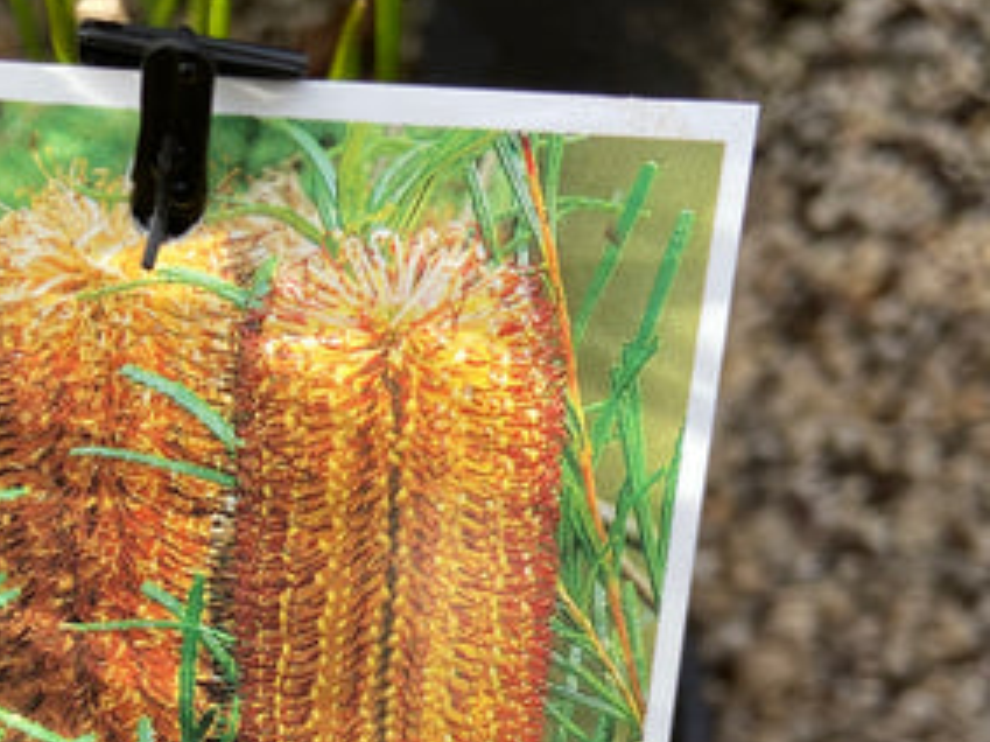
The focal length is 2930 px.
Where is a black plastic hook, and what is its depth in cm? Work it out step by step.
Location: (176, 113)
Edges: (152, 267), (187, 29)
Apparent size = √((187 - 152)² + (267 - 29)²) = 241 px
Physical size ≈ 2.1 cm
Depth = focal length × physical size / apparent size = 2930 × 2.1 / 241 = 25.5 cm
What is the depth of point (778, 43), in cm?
35.8
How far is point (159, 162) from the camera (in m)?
0.255
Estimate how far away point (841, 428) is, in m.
0.365
